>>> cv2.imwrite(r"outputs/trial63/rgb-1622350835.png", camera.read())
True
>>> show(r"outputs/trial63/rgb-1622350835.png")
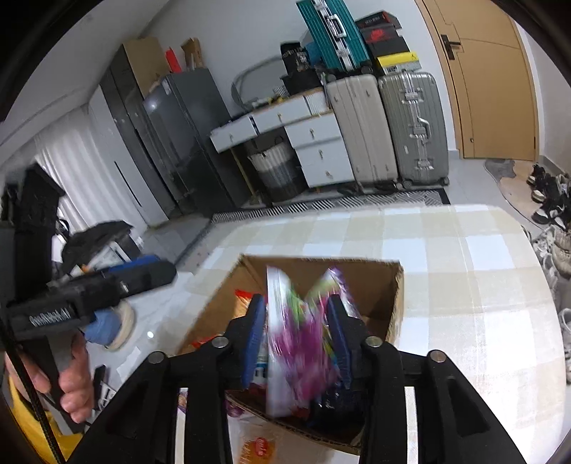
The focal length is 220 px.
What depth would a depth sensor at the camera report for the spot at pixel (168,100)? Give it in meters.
1.41 meters

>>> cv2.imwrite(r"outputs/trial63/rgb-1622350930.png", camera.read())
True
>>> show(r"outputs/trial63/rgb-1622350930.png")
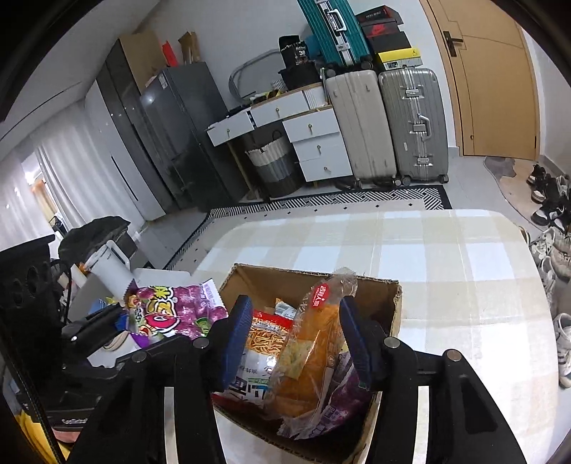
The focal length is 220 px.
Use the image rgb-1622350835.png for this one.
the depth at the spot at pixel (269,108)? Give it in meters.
1.29 meters

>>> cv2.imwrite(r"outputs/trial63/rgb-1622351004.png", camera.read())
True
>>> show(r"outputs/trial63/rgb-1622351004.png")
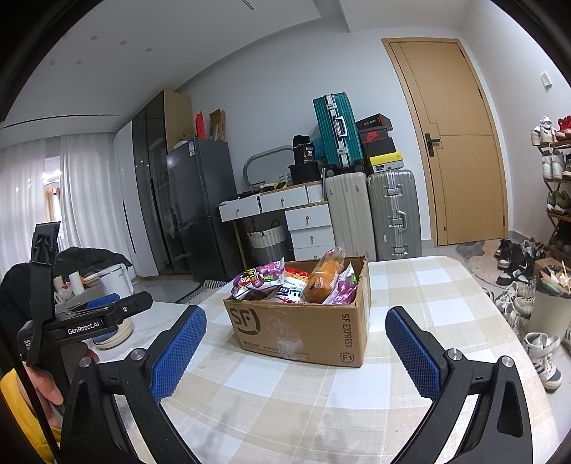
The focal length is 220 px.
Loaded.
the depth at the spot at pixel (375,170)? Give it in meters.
1.58 meters

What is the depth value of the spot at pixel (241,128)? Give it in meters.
2.26 meters

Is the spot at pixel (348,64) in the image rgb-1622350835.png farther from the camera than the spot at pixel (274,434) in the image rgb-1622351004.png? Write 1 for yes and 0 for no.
1

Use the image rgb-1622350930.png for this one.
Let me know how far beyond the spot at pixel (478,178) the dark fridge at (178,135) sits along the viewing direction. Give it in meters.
0.53 meters

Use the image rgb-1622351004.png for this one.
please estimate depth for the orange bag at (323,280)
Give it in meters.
0.27 meters

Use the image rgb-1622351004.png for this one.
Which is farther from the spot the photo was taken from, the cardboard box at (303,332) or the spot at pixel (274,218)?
the spot at pixel (274,218)

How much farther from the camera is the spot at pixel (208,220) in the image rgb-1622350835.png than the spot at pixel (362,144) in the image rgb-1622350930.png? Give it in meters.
0.98 meters

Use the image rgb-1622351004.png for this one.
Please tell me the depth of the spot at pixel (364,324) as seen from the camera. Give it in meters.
0.27 meters

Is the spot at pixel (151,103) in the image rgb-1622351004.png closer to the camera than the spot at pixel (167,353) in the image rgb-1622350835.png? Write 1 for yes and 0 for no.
0

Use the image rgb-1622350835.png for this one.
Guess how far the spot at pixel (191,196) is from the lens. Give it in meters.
2.17 meters

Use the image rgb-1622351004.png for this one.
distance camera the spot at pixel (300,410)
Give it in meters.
0.20 meters

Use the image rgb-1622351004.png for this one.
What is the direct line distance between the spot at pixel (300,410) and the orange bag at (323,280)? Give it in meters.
0.16 meters

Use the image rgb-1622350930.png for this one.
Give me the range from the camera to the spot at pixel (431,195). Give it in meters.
1.16 meters

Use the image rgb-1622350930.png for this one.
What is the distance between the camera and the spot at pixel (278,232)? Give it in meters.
0.50 meters

